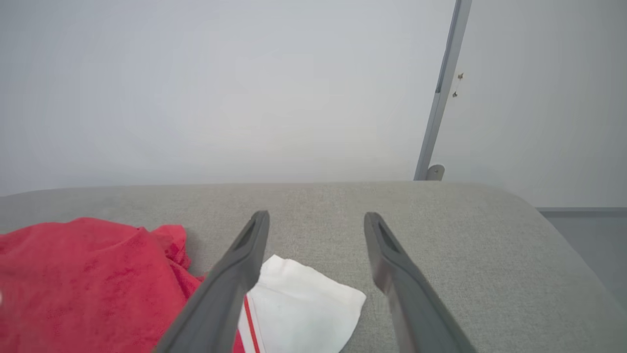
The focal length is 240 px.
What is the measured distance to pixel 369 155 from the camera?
56.1 centimetres

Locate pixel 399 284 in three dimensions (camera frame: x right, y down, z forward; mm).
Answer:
(26, 32, 71)

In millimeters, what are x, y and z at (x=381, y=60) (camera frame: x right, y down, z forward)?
(128, -211, 447)

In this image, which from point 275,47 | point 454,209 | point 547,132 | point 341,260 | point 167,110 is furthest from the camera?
point 547,132

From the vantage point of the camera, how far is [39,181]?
63.5 cm

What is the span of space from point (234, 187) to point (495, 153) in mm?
648

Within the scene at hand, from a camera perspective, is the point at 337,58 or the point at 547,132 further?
the point at 547,132

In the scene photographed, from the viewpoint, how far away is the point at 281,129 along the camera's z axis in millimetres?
531

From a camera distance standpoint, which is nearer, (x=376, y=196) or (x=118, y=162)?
(x=376, y=196)

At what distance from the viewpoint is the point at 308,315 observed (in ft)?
0.789

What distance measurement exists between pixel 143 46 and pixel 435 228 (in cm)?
58.4

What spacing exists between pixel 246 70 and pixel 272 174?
242 mm

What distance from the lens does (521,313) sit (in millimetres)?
235

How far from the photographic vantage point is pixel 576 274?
0.269 metres

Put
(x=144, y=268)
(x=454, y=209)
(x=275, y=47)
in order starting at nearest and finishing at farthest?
(x=144, y=268)
(x=454, y=209)
(x=275, y=47)

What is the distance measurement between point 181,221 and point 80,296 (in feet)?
0.537

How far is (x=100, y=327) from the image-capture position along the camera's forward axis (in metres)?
0.195

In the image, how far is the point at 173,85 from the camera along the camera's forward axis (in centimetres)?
48.0

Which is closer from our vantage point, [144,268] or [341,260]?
[144,268]

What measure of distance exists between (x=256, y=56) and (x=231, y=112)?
127 mm

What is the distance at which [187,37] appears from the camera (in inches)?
16.96

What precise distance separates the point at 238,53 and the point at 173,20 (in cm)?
12.0

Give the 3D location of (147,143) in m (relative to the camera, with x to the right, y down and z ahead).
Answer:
(-0.384, -0.072, 0.558)
